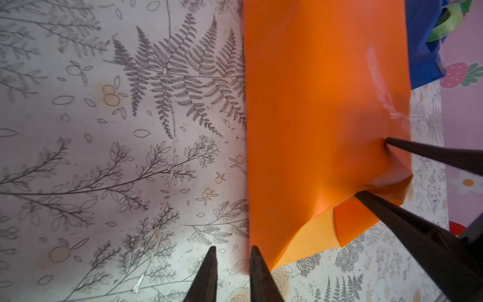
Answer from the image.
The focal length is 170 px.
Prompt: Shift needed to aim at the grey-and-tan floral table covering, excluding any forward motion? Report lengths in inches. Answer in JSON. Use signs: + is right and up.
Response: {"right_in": -3.0, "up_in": 1.9}

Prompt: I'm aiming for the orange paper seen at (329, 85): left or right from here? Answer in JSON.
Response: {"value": "right"}

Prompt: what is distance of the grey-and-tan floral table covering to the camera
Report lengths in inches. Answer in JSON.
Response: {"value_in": 4.6}

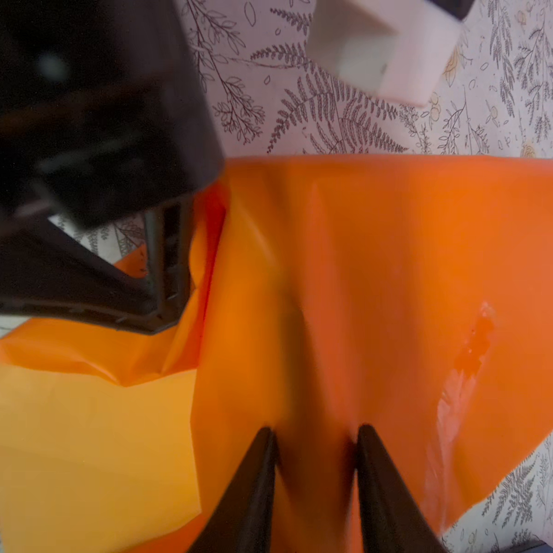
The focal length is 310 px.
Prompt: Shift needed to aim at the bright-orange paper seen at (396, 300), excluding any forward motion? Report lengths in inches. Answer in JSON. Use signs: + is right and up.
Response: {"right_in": 1.1, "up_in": 1.3}

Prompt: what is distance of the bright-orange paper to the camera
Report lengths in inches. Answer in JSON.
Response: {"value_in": 4.1}

